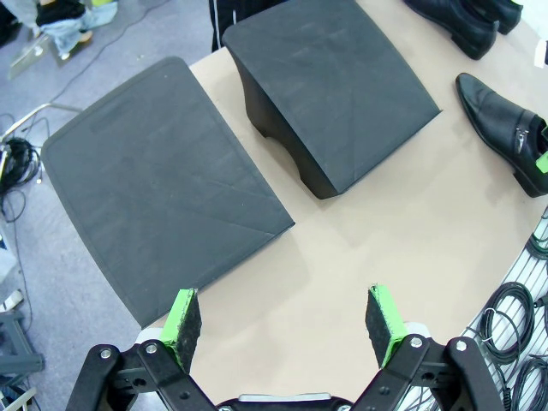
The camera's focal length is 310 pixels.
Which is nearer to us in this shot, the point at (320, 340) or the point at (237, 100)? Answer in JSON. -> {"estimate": "point at (320, 340)"}
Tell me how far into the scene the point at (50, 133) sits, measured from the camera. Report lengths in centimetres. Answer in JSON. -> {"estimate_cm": 136.0}
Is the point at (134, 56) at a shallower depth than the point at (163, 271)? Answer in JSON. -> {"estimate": false}
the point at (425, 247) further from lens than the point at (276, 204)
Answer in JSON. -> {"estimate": true}
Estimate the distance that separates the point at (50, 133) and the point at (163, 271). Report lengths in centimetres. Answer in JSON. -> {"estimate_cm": 160.2}
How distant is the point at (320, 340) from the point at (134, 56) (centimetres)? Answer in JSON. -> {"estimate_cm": 171.9}
